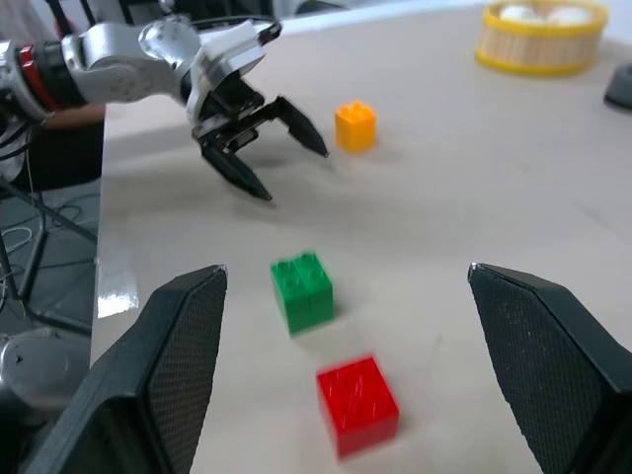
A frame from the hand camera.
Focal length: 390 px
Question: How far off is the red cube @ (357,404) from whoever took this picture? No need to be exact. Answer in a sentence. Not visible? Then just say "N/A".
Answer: The red cube @ (357,404) appears at a camera distance of 18 cm.

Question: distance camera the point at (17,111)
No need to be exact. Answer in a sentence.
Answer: The z-distance from the camera to the point at (17,111) is 34 cm.

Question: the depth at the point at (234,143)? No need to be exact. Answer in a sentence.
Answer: The distance from the camera to the point at (234,143) is 36 cm.

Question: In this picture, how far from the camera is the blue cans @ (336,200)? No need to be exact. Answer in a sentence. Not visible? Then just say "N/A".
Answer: N/A

